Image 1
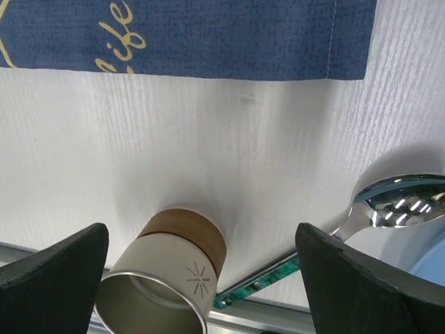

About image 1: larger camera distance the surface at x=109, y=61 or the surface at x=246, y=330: surface at x=246, y=330
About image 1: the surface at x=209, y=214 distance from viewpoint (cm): 25
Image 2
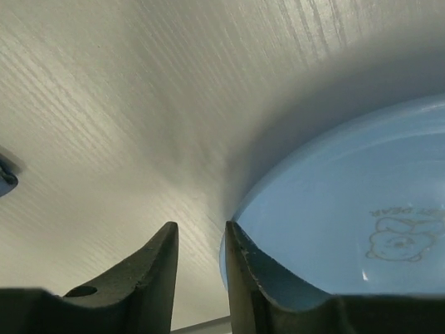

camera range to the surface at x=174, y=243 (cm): 12
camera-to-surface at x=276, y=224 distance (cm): 18
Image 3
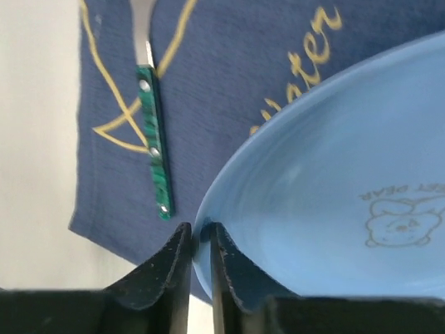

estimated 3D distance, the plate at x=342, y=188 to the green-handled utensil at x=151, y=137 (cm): 13
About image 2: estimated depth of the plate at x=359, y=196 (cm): 17
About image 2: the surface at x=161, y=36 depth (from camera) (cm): 11
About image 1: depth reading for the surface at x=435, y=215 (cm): 19
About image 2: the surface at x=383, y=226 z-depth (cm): 18
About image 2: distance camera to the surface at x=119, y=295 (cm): 7
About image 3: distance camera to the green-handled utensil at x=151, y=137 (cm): 23
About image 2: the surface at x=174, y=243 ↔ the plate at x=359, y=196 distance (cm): 10
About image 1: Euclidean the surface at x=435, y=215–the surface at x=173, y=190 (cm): 17
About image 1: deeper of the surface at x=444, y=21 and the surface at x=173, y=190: surface at x=173, y=190
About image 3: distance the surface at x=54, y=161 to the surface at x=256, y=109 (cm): 20
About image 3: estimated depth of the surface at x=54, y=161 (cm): 29
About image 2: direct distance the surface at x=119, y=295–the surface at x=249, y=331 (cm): 3
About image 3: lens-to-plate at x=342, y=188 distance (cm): 16
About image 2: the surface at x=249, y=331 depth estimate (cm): 7
